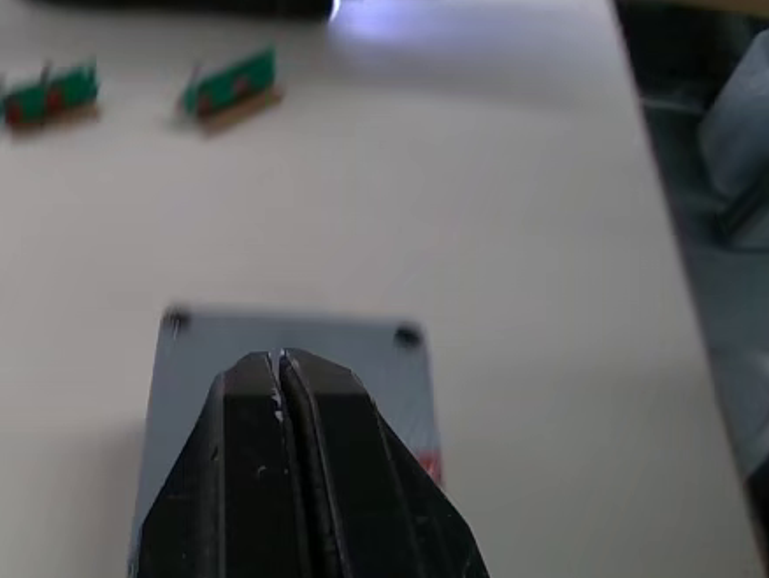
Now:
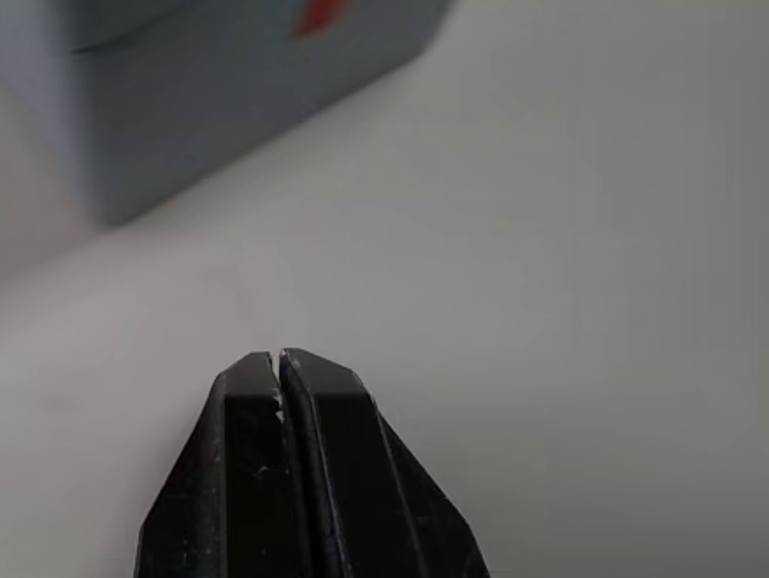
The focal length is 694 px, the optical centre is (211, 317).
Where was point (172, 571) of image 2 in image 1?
on the gripper
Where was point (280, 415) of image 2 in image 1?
on the gripper
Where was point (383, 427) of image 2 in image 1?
on the gripper
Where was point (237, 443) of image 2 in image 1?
on the gripper
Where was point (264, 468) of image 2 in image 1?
on the gripper
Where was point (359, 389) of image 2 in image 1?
on the gripper
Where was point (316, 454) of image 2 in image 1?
on the gripper
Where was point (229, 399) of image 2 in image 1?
on the gripper
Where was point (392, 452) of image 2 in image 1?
on the gripper
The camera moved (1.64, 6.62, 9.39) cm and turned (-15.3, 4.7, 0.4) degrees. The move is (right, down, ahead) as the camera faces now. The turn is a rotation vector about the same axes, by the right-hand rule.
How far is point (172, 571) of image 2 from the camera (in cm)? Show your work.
In image 1: it moves with the camera, so can't triangulate
Estimated depth ≈ 6.0 cm
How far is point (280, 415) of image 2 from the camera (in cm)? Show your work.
In image 1: it moves with the camera, so can't triangulate
Estimated depth ≈ 7.3 cm
